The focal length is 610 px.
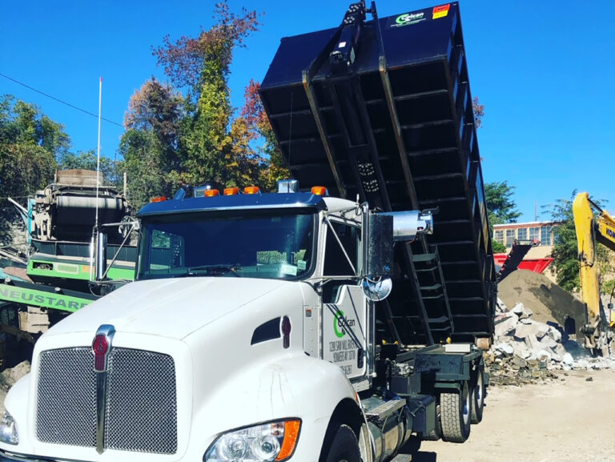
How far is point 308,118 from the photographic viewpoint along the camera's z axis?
23.6 ft

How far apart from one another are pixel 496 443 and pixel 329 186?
13.2 ft

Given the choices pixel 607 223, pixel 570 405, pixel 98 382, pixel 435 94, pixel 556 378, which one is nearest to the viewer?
pixel 98 382

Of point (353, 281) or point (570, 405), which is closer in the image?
point (353, 281)

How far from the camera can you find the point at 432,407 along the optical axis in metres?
7.24

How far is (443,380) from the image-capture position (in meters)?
7.91

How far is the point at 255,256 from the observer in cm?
471

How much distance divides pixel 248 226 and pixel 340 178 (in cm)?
287

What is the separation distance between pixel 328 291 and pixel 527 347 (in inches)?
483

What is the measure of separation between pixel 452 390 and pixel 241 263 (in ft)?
14.9

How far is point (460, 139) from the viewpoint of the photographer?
680 centimetres

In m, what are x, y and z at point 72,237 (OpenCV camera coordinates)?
(-5.51, 0.15, 14.34)

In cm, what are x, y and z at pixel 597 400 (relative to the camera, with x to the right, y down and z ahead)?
(521, 305, 1099)

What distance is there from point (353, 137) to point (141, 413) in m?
4.40

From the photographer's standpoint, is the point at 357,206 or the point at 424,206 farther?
the point at 424,206

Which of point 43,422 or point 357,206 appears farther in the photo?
point 357,206

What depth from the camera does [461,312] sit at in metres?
8.73

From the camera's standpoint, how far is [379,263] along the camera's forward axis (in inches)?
187

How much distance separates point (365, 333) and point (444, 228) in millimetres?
2596

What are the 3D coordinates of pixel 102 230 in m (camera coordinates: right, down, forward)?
(-1.88, -0.01, 5.61)

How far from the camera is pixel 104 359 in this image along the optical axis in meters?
3.55

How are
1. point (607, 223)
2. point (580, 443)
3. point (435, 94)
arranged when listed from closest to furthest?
point (435, 94)
point (580, 443)
point (607, 223)

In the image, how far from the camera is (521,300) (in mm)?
19734
